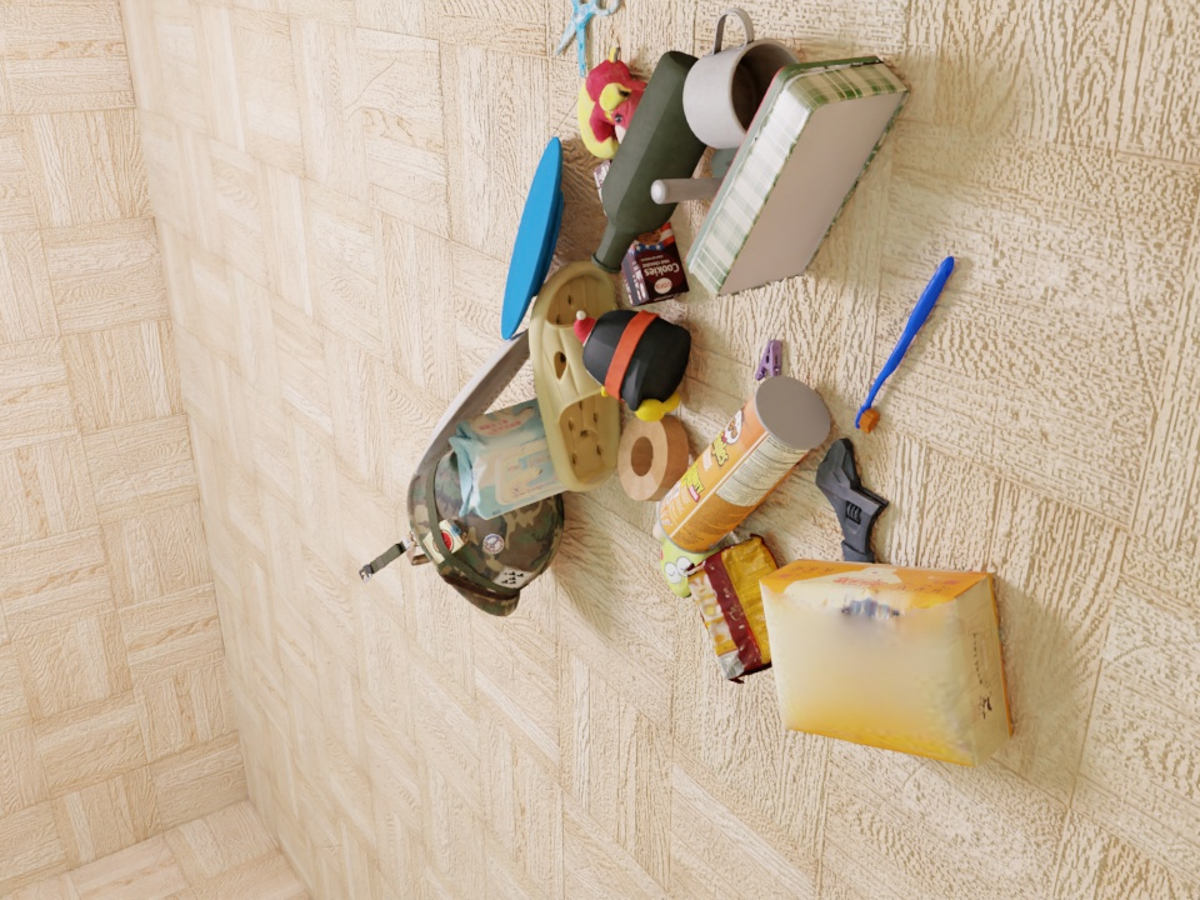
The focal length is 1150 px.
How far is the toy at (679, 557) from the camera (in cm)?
121.3
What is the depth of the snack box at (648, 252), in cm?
113.7
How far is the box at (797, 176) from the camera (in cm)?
91.0
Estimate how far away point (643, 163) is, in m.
1.014
